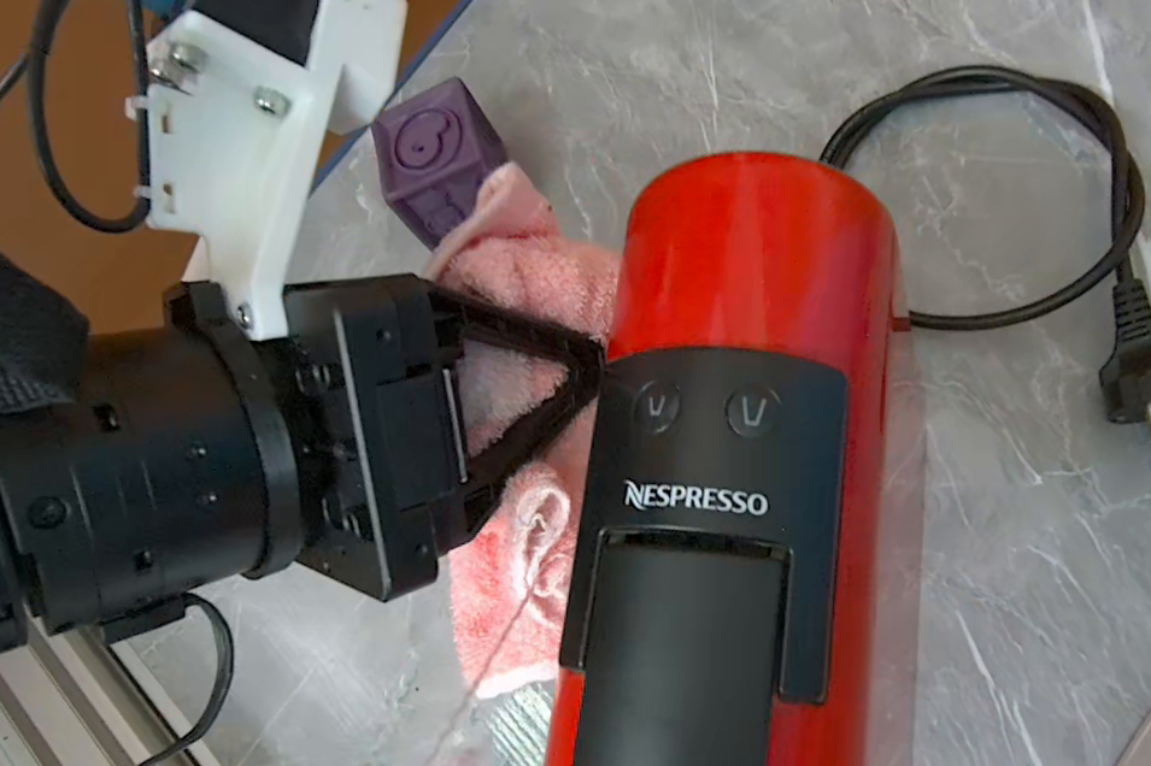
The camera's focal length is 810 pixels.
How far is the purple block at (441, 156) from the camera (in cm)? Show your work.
Actual size ≈ 6.6 cm
Opposite edges: (382, 195), (491, 125)
Size in the image = √((491 - 382)² + (195 - 125)²) = 130 px
Depth = focal length × actual size / size in the image = 810 × 6.6 / 130 = 41.1 cm
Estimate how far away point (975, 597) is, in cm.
35.8
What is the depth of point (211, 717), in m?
0.385
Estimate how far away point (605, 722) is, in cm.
17.3
